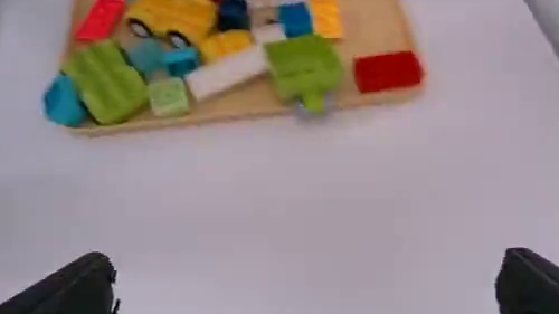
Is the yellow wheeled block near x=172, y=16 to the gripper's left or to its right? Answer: left
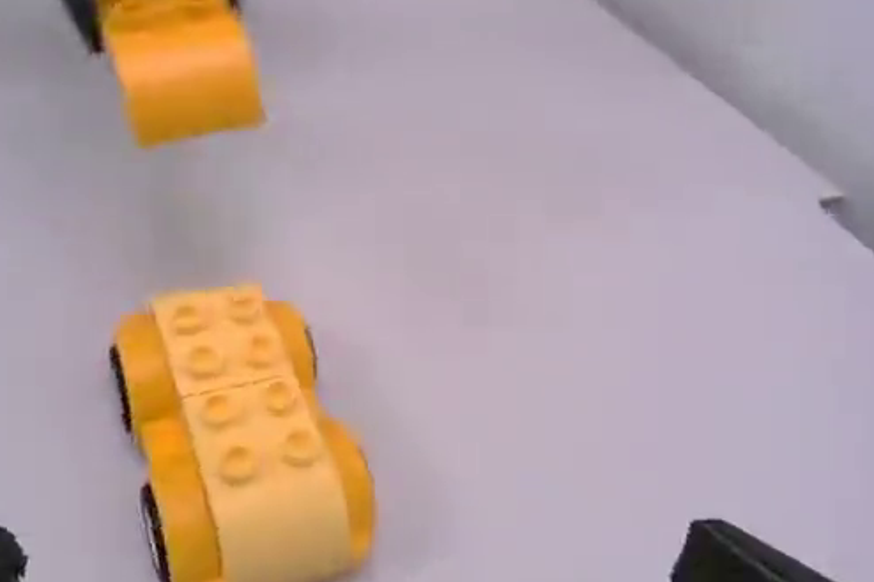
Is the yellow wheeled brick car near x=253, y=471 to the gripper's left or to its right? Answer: left
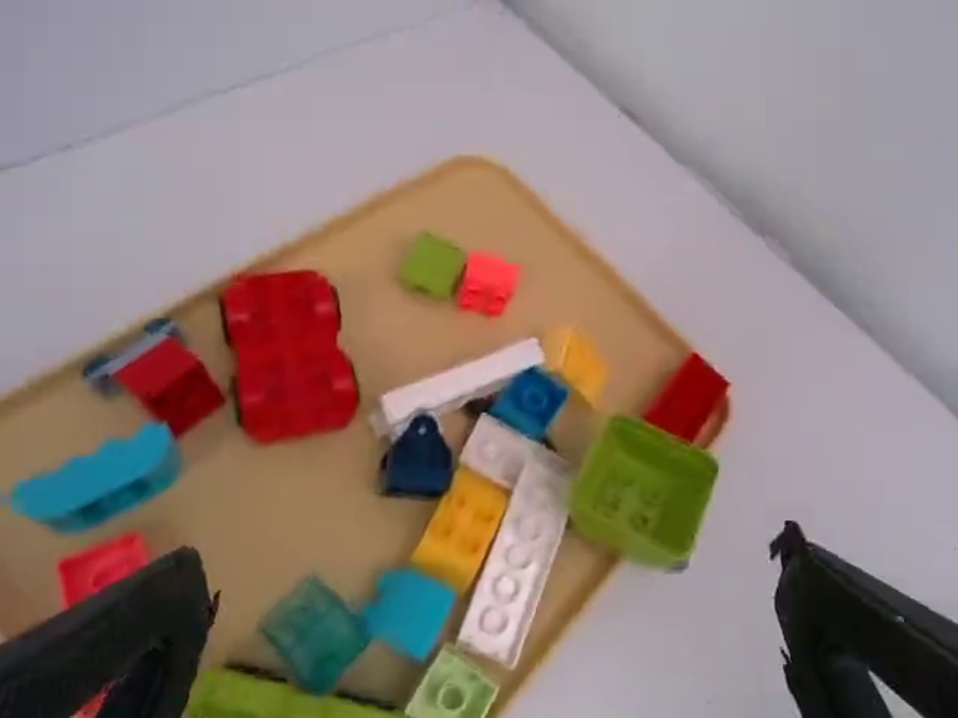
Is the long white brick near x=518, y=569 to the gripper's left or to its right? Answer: right
